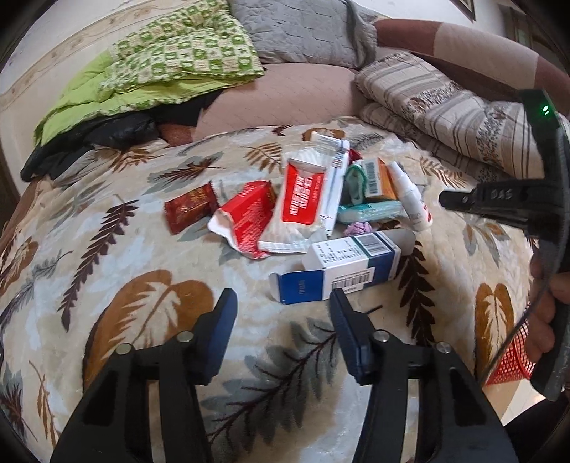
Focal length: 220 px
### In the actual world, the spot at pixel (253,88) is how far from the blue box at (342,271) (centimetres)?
58.6 centimetres

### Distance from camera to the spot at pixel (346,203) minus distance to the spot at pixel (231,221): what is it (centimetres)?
4.0 centimetres

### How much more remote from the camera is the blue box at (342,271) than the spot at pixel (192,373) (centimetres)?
10.1 centimetres

